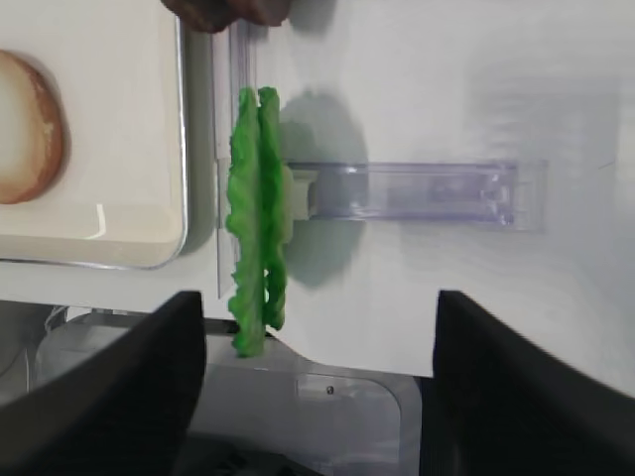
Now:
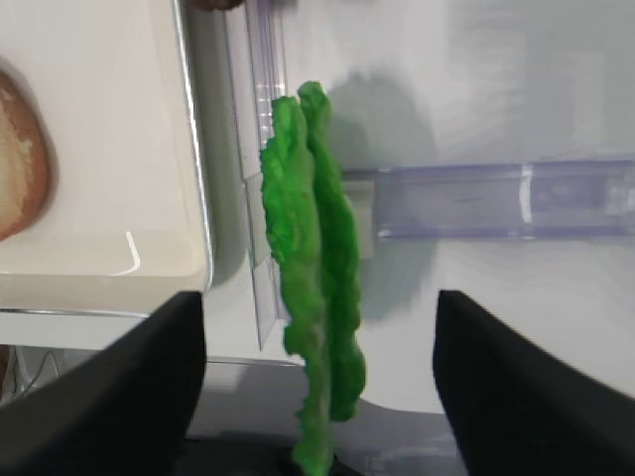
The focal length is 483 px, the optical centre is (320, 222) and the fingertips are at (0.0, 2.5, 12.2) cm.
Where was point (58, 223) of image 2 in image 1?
[65, 191]
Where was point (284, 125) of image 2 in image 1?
[240, 104]
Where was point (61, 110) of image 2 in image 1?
[79, 103]
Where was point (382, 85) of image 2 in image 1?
[326, 100]
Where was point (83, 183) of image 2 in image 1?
[90, 162]
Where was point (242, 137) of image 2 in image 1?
[218, 129]
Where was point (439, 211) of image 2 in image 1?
[366, 198]
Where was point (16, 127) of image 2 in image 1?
[43, 112]
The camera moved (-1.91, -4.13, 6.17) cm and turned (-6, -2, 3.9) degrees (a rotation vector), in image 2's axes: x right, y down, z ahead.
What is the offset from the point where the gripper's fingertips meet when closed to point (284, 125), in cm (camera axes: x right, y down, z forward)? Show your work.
In image 1: (240, 104)
Lens distortion: small
Without the rotation = (240, 104) rotated by (6, 2, -3.9) degrees = (245, 55)
Parallax in y = 55 − 125 = -70 px
Pixels from centre = 55 − 222 = -167 px
Depth = (focal length × move down − pixels from centre × move ahead) / parallax = (483 × (-4.13) − (-167) × 6.17) / (-70) = (-1994.79 − (-1030.39)) / (-70) = -964.4 / (-70) = 13.8 cm
Right of the camera = (x − centre x) × depth / focal length = (284 − 320) × 13.8 / 483 = -1.0 cm
Down from the camera = (y − centre y) × depth / focal length = (125 − 222) × 13.8 / 483 = -2.8 cm
From the fingertips = (right, down, depth) − fingertips = (-1.0, -2.8, 13.8) − (0.0, 2.5, 12.2) = (-1.0, -5.3, 1.6) cm
Between the fingers? no
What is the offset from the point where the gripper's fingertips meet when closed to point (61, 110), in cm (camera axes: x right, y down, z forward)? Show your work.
In image 1: (79, 103)
Lens distortion: small
Without the rotation = (79, 103) rotated by (6, 2, -3.9) degrees = (84, 67)
Parallax in y = 67 − 110 = -43 px
Pixels from centre = 67 − 222 = -155 px
Depth = (focal length × move down − pixels from centre × move ahead) / parallax = (483 × (-4.13) − (-155) × 6.17) / (-43) = (-1994.79 − (-956.35)) / (-43) = -1038.44 / (-43) = 24.1 cm
Right of the camera ≈ -12.8 cm
Down from the camera ≈ -5.5 cm
From the fingertips = (right, down, depth) − fingertips = (-12.8, -5.5, 24.1) − (0.0, 2.5, 12.2) = (-12.8, -8.0, 11.9) cm
Between the fingers? no
